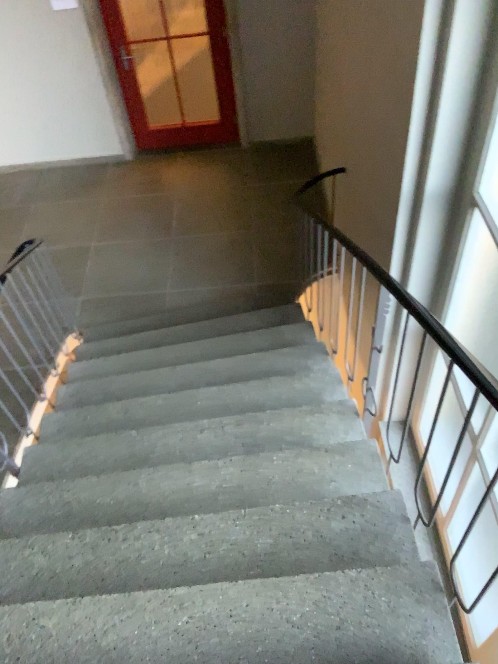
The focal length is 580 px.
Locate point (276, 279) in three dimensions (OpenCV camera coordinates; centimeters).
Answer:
(22, -42, 461)

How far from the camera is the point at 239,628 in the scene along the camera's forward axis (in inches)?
68.1

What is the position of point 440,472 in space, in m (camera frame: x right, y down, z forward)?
(0.90, 0.66, 2.71)

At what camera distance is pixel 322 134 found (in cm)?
453

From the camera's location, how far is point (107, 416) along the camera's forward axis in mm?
3033

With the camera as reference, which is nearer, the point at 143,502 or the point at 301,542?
the point at 301,542

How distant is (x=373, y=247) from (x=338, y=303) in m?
0.37

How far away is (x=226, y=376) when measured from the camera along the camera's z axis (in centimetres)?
331

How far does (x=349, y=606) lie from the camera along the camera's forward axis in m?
1.73

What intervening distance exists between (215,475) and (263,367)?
101cm

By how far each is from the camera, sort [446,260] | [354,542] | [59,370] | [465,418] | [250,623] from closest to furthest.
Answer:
[465,418], [250,623], [354,542], [446,260], [59,370]

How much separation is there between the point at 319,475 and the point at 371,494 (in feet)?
0.74

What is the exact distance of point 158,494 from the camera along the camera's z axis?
236cm

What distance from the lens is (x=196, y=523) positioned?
2.13 meters

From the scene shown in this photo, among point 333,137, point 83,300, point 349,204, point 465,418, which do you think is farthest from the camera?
point 83,300

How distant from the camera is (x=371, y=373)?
9.88 ft

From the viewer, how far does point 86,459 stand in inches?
106

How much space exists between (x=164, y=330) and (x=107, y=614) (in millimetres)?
2450

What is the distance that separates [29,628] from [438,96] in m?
2.28

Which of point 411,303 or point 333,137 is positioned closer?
point 411,303

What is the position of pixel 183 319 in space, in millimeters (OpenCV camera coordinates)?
(-485, -91, 4227)

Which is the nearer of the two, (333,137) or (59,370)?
(59,370)

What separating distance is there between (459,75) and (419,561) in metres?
1.68
